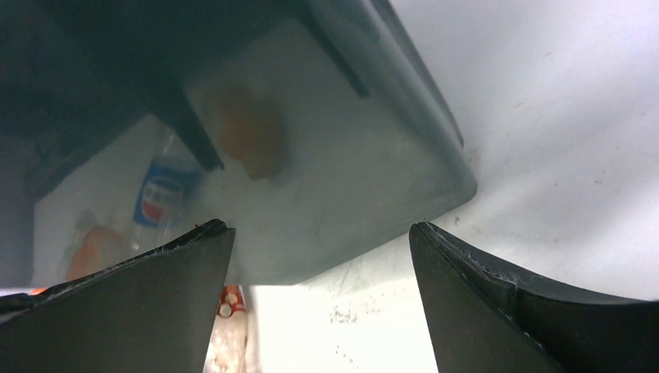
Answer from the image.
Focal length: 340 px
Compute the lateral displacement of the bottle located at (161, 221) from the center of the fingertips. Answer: 3.5 in to the left
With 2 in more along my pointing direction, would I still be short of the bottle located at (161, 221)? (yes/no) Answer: No
